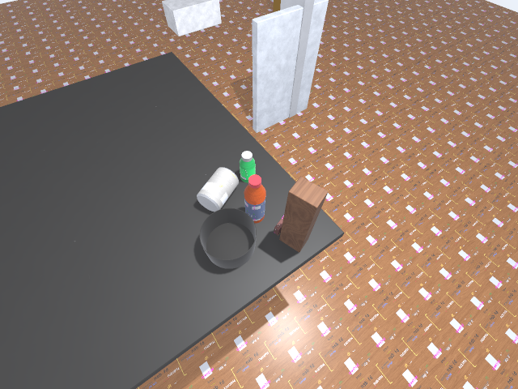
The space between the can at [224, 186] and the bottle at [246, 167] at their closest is 0.024 metres.
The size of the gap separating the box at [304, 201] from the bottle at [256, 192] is 0.070 metres.
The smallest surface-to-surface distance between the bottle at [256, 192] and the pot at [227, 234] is 0.015 metres.
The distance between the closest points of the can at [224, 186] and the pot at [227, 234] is 0.026 metres.
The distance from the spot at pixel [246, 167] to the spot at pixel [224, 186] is 0.085 metres.
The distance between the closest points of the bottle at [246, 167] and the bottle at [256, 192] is 0.086 metres.
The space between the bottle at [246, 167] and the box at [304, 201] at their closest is 0.183 metres.
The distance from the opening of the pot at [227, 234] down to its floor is 0.071 metres.
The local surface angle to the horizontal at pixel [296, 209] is 90°.
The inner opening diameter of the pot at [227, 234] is 0.133 metres.
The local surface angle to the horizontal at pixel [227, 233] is 0°.
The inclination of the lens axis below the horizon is 57°.
